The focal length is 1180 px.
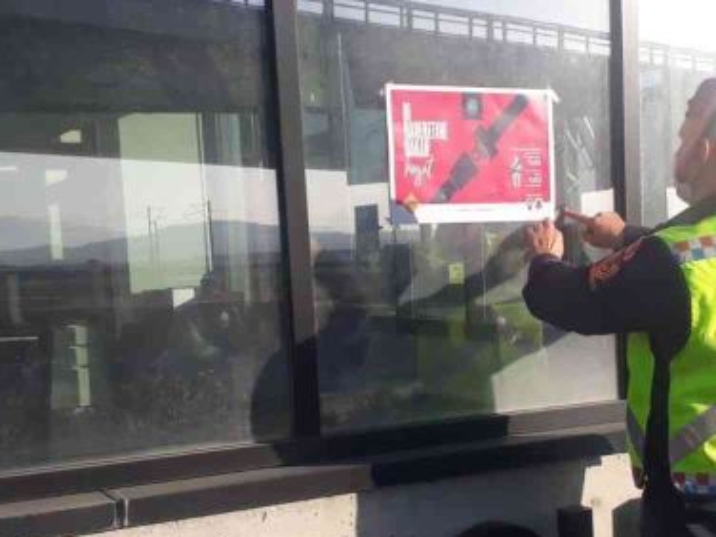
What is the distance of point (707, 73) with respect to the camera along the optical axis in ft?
13.6

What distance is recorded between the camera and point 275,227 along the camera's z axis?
331 cm

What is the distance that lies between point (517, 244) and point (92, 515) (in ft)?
5.23

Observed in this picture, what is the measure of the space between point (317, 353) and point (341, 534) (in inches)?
20.4

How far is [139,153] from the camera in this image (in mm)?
3173

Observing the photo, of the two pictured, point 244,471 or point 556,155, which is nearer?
point 244,471

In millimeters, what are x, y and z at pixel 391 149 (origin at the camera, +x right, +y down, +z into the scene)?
(101, -348, 3510)

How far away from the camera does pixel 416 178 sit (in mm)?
3522

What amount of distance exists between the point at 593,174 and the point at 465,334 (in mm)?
696

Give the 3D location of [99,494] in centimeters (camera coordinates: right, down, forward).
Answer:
(-63, 56, 292)

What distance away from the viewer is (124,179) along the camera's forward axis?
3153mm

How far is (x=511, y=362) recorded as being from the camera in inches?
147

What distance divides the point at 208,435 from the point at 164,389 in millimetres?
171

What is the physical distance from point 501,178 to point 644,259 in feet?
2.78

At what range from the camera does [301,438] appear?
10.7ft

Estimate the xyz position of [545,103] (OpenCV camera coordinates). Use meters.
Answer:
(0.60, -0.52, 3.77)

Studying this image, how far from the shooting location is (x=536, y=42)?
3.79m

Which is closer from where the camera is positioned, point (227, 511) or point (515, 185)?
point (227, 511)

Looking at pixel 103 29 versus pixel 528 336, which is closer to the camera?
pixel 103 29

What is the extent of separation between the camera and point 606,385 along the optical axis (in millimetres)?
3886

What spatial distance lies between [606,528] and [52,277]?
70.4 inches
